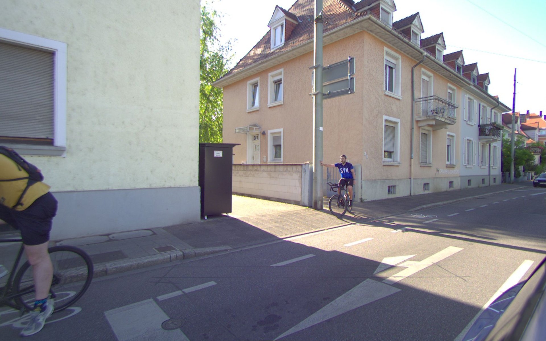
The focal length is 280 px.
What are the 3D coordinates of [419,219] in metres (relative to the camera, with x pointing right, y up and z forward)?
(4.52, -1.52, 8.47)

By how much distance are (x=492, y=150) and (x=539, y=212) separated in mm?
19332

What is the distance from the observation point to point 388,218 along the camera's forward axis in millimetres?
8760

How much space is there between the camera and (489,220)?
27.6 feet

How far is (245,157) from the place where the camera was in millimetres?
18847

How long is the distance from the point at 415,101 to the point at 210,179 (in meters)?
12.8

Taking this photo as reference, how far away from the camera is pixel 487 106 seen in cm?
2492

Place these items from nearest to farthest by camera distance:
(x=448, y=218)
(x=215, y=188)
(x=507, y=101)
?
(x=215, y=188)
(x=448, y=218)
(x=507, y=101)

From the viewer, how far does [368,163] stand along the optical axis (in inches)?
486

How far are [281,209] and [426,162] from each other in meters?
11.2

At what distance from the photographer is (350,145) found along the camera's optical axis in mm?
12639

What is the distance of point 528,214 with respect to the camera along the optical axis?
9.52 m

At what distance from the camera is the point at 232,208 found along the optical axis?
358 inches

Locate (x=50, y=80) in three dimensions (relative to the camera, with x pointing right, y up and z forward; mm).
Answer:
(-4163, 1583, 5360)

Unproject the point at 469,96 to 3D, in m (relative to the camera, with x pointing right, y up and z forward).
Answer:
(15.04, 5.12, 21.20)

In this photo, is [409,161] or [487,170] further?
[487,170]

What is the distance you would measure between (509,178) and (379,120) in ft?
93.0

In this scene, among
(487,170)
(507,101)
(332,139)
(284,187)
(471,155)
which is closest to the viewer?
(284,187)

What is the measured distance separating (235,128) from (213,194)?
1097 cm

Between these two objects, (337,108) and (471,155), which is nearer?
(337,108)

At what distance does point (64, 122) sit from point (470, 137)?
1016 inches

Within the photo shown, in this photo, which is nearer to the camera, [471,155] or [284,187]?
[284,187]

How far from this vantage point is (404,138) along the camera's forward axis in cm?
1453
